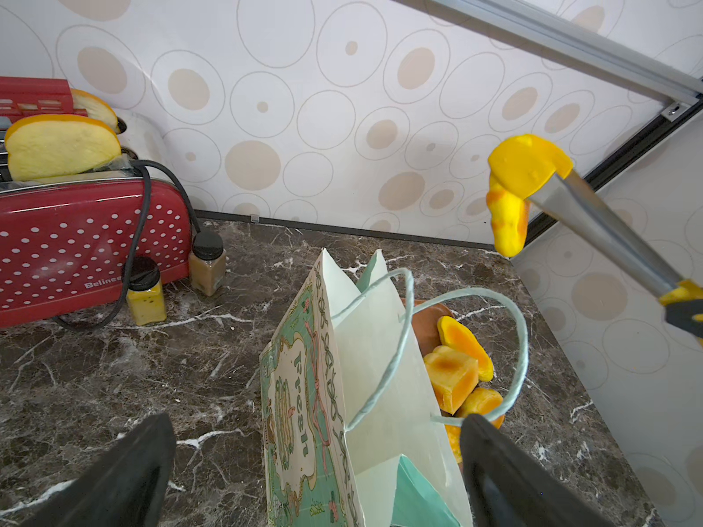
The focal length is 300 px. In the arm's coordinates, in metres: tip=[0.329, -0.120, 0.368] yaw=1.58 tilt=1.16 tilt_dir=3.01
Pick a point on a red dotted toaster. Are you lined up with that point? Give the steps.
Red dotted toaster: at (31, 246)
Spot straight below the gripper: (224, 492)
Error right in the picture ≈ -0.247 m
Error up in the picture ≈ 0.192 m
Picture right, in the arm's axes = (cos(yaw), sin(yaw)) = (cos(1.58), sin(1.58)) = (-0.009, 1.000)
Picture up, in the arm's axes = (-sin(yaw), cos(yaw)) = (-1.000, -0.009)
Move = error right * picture right + error up * picture up = -0.247 * (-0.009, 1.000) + 0.192 * (-1.000, -0.009) = (-0.190, -0.249) m
Goal = tip + move = (0.329, -0.120) + (-0.190, -0.249) = (0.139, -0.369) m
Length of the move = sqrt((-0.190)^2 + (-0.249)^2) = 0.313 m
Lined up (within 0.02 m)? 0.313 >= 0.02, so no
